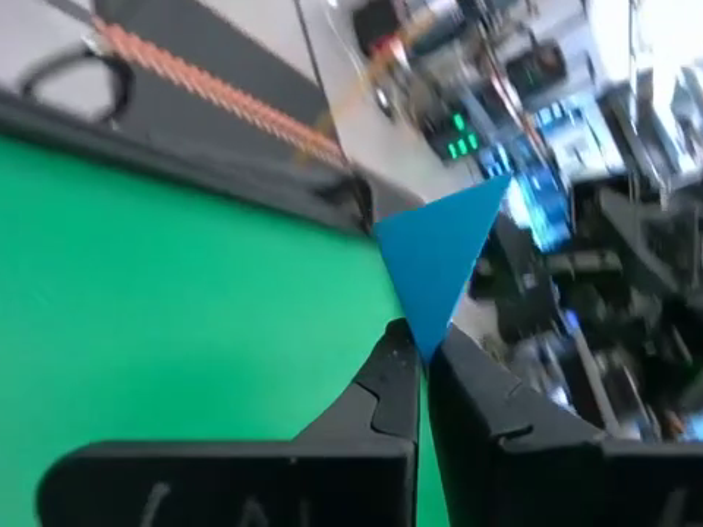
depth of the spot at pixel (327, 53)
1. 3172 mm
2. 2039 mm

1

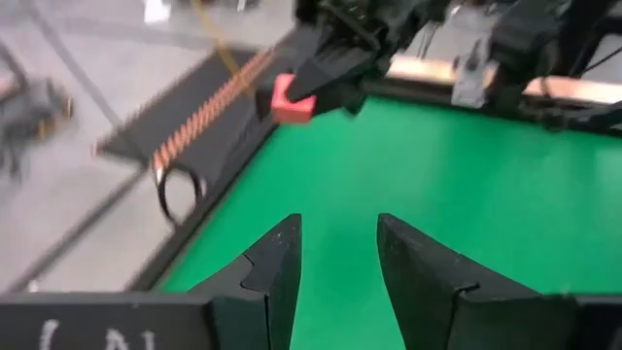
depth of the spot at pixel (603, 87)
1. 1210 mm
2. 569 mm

2

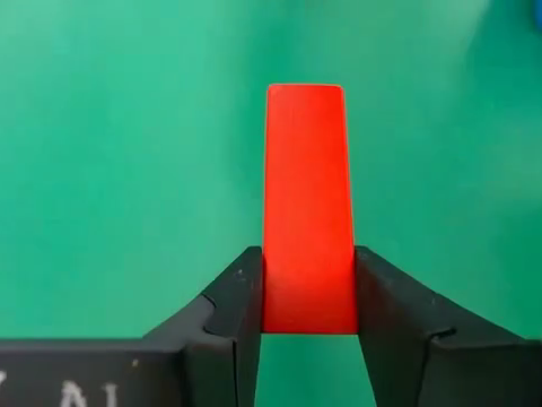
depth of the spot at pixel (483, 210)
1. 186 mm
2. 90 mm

1

